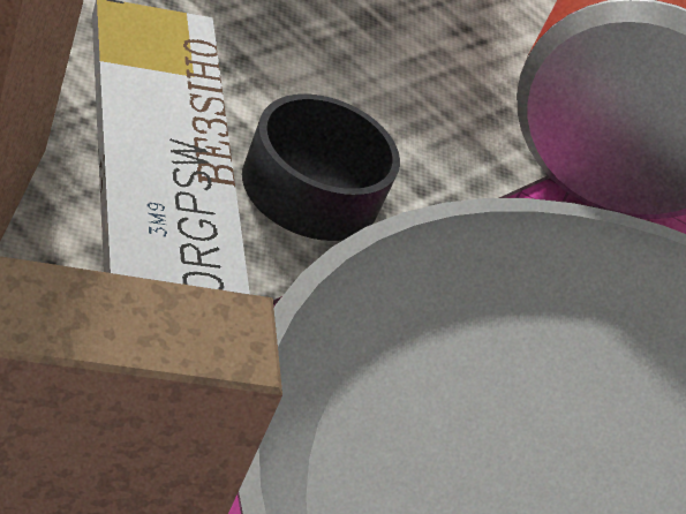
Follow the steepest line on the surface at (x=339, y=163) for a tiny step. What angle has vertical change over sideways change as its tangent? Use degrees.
0 degrees
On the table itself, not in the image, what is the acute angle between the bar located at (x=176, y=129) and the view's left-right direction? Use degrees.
82 degrees
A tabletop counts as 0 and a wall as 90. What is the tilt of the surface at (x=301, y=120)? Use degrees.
89 degrees
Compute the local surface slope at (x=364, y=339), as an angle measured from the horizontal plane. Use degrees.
32 degrees
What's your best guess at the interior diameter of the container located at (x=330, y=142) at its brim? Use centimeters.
3.3 cm
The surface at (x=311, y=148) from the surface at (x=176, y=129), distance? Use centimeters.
3.7 cm
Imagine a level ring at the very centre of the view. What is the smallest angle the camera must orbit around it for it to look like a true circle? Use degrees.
49 degrees
